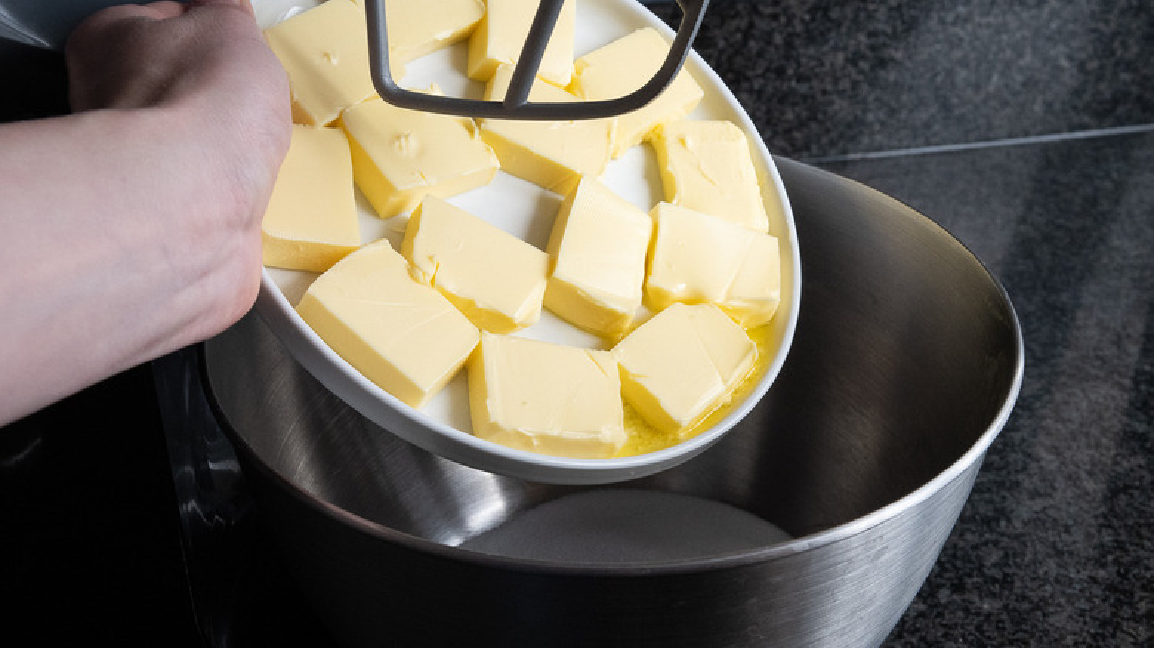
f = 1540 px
> Planning a pinch grasp on the butter chunk seen at x=389, y=323: how wide is it?
3 cm
> Estimate the camera's range to the bowl rim seen at x=672, y=565.
38 cm
> Distance of the butter chunk seen at x=389, y=323 relative to the bowl rim seen at x=672, y=565?
12 cm
